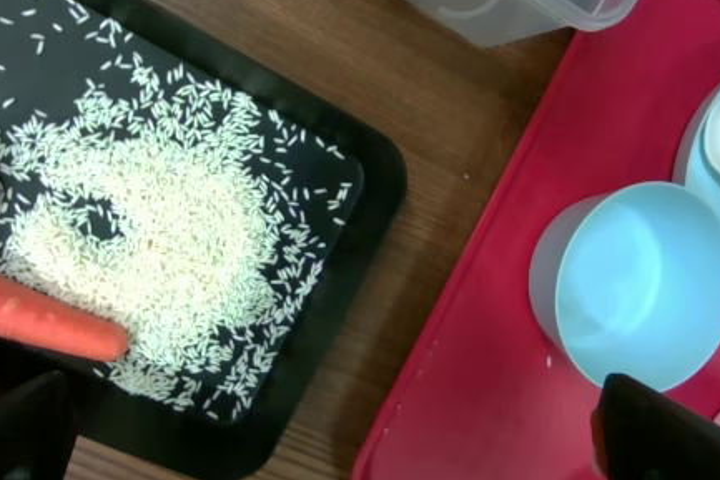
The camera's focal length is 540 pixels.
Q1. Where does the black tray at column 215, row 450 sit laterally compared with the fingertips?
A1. The sideways correction needed to align the end effector with the black tray at column 215, row 450 is 0.066 meters left.

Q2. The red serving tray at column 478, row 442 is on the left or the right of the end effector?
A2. With the gripper as reference, the red serving tray at column 478, row 442 sits to the right.

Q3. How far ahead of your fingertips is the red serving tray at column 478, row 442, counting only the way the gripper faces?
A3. Along where the gripper points, the separation between its tips and the red serving tray at column 478, row 442 is 0.163 meters.

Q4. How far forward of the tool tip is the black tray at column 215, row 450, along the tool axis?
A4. To be level with the black tray at column 215, row 450, the gripper must still advance 0.129 meters.

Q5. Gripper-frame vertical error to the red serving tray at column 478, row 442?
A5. The up/down offset of the red serving tray at column 478, row 442 from the tool axis, in the gripper frame, is 0.201 meters down.

